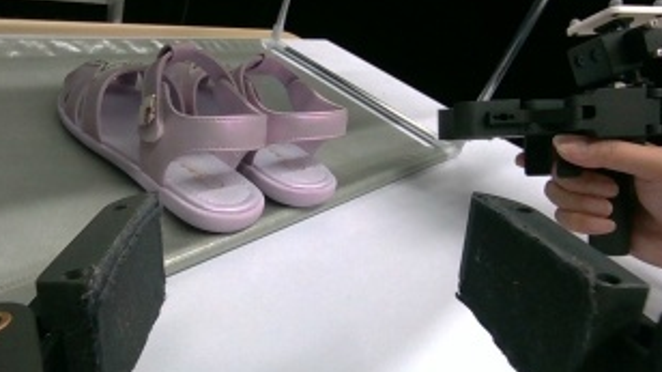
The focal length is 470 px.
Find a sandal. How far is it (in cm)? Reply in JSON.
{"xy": [177, 142], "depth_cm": 23.3}
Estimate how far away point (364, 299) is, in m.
0.252
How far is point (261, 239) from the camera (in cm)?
26.9
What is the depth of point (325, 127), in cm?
27.5
